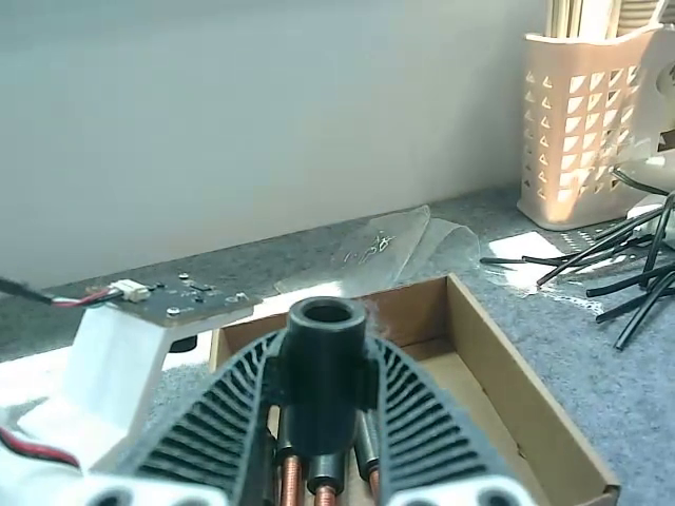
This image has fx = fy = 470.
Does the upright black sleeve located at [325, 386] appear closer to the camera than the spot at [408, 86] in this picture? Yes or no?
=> Yes.
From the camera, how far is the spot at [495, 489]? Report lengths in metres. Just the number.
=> 0.074
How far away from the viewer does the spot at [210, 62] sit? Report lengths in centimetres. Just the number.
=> 40.6
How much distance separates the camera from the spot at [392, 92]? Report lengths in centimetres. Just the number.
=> 45.4
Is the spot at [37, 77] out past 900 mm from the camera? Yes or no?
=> No.
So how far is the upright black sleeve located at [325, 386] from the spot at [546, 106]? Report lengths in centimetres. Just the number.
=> 36.0
